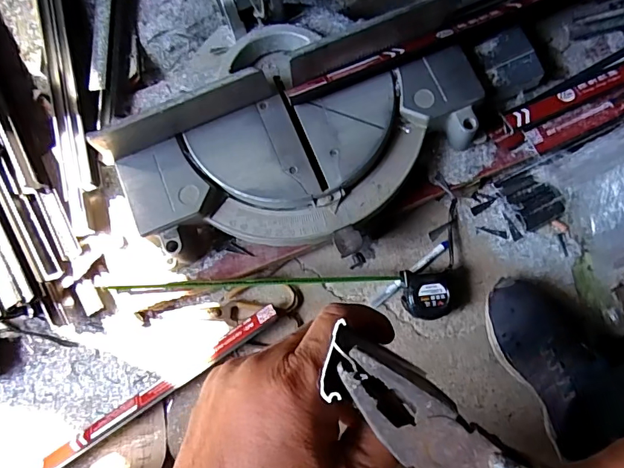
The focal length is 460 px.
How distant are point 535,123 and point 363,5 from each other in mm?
329

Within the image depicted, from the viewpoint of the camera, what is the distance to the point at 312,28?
24.41 inches

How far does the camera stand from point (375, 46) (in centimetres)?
58.2

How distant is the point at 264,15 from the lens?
0.601 metres

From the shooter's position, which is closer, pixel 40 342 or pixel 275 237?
pixel 275 237

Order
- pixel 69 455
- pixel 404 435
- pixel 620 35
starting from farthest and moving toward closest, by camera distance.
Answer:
pixel 620 35
pixel 69 455
pixel 404 435

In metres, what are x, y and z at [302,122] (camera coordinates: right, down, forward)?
(-0.012, -0.144, 0.596)

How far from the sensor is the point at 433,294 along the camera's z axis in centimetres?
61.2

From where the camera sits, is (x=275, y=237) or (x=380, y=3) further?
(x=380, y=3)

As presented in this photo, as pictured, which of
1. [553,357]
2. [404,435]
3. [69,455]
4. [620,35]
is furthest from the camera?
[620,35]

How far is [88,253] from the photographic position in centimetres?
65.4

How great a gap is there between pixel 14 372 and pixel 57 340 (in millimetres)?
72

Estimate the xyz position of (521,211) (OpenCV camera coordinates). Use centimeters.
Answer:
(29.9, -3.2, 65.1)

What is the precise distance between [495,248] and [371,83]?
29.3cm

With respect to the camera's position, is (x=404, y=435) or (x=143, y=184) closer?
(x=404, y=435)

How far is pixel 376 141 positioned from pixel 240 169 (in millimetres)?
177

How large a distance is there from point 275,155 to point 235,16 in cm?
18.3

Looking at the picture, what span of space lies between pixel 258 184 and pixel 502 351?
1.278ft

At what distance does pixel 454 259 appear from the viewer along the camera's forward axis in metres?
0.661

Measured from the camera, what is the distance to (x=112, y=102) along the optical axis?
68.6 cm

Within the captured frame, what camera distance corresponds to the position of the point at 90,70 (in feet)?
2.245

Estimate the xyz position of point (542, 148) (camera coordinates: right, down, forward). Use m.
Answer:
(0.315, -0.117, 0.622)

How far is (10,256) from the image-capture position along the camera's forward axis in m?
0.631
